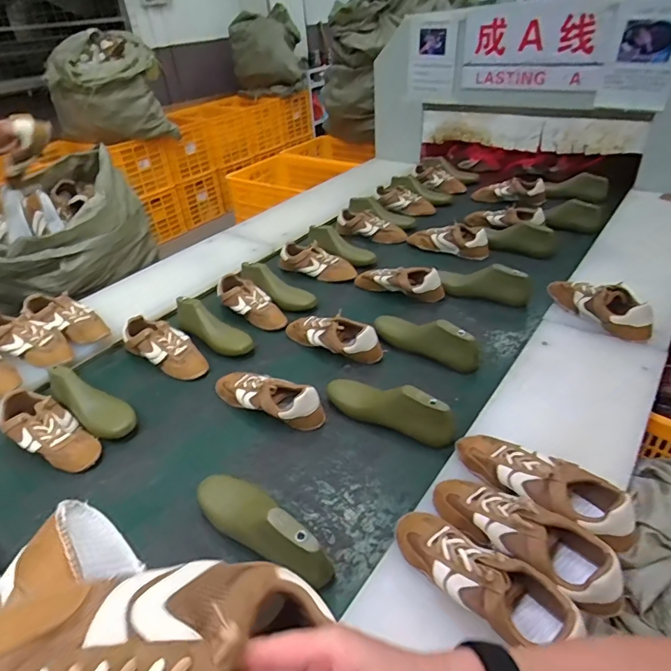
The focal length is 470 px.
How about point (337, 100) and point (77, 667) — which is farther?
point (337, 100)

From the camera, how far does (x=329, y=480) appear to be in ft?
2.691

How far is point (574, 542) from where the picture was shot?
609 millimetres

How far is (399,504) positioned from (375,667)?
506mm

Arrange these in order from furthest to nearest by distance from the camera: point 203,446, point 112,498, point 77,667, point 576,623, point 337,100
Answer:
point 337,100
point 203,446
point 112,498
point 576,623
point 77,667

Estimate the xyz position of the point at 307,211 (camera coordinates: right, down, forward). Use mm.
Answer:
(-110, -480, 1820)

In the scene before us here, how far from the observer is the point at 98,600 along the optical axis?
276 millimetres

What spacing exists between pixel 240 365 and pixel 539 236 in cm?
104.0

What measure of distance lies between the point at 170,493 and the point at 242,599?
0.578 meters

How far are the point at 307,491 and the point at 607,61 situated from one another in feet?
6.186

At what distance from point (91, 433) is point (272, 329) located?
471mm

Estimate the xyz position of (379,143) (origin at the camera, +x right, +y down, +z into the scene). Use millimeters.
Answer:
(219, -960, 2352)

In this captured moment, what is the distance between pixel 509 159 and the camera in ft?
7.150

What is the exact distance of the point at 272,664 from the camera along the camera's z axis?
0.284m

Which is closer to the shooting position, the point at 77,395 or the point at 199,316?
the point at 77,395

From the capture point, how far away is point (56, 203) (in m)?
1.627

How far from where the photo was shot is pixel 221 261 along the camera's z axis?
150.3 cm

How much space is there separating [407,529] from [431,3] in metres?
2.594

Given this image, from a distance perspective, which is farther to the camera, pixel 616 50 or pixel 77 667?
pixel 616 50

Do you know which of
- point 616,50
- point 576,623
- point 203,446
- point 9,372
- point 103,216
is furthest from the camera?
point 616,50

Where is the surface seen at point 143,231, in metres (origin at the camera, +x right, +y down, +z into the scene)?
(-0.667, -0.363, 1.634)

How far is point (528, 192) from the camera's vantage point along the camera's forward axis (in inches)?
74.22

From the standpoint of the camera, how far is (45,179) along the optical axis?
64.50 inches
